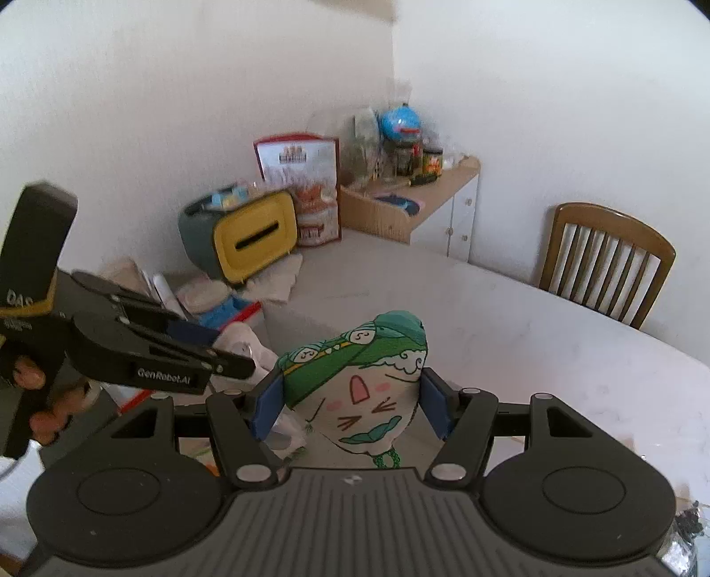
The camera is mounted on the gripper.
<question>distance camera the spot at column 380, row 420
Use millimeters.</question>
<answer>Roughly 123 millimeters</answer>
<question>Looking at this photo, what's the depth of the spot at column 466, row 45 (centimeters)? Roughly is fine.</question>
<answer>Roughly 83 centimeters</answer>
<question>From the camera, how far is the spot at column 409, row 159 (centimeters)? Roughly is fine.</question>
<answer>Roughly 94 centimeters</answer>
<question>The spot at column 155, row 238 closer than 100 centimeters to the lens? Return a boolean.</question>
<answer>True</answer>
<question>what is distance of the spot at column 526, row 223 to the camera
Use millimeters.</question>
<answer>Roughly 1065 millimeters</answer>
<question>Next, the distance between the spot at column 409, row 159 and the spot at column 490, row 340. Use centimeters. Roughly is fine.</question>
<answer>Roughly 68 centimeters</answer>
